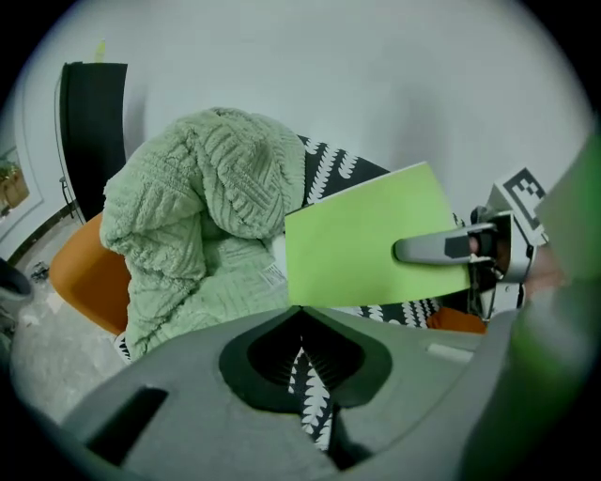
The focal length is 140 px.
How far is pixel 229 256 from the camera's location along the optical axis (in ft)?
0.89

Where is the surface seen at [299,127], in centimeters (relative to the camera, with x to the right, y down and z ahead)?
(-0.7, -39.5, 42.7)

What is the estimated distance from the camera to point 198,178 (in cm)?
17.1

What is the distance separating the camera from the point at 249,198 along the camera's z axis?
228 millimetres

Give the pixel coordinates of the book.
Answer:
(371, 249)

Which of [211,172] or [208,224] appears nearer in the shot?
[211,172]

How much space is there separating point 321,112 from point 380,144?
226 millimetres

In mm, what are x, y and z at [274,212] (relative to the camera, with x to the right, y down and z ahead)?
(-54, -53, 286)

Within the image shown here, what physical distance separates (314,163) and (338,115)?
0.635 ft

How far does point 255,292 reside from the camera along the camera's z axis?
23.6cm

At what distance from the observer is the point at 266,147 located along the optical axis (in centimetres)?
23.4

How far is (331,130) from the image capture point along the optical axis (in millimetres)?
409

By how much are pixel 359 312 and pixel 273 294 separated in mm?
202

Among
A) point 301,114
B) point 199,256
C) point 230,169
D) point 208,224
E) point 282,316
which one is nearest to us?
point 282,316

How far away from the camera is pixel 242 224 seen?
0.778ft

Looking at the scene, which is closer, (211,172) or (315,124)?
(211,172)

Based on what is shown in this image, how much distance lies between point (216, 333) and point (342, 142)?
0.56m

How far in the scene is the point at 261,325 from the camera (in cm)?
7.5
